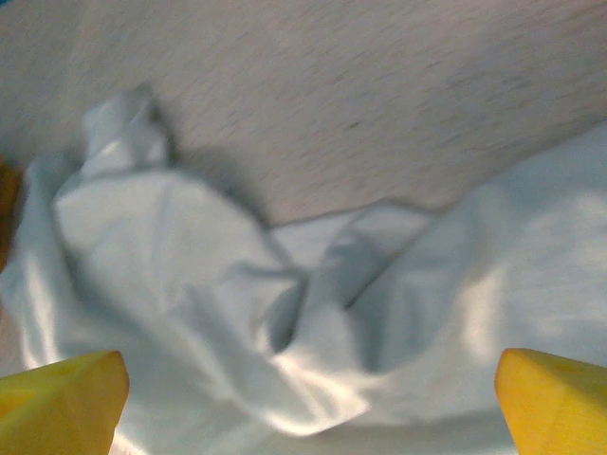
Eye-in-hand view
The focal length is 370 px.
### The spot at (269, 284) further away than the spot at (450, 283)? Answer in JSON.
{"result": true}

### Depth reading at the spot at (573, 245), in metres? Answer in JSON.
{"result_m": 0.189}

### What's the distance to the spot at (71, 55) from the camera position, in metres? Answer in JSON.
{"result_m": 0.422}

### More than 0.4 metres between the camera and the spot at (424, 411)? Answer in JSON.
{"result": false}

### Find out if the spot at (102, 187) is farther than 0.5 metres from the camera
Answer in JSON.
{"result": false}

